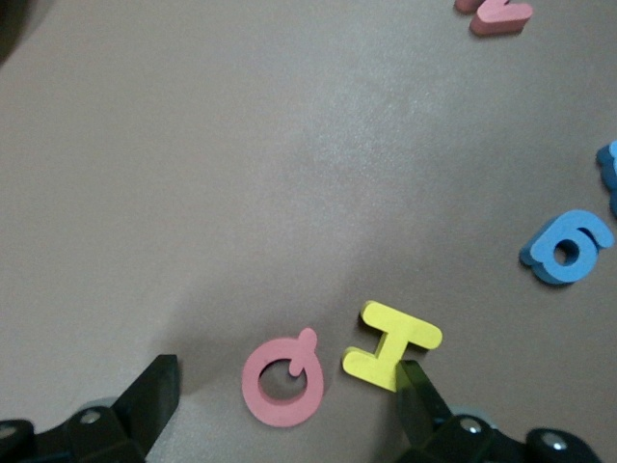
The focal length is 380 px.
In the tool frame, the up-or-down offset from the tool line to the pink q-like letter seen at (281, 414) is 0.4cm down.
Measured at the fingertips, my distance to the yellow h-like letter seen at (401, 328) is 5.6cm.
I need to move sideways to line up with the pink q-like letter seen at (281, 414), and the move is 0.1cm left.
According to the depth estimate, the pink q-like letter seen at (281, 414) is 14.2cm from the camera.
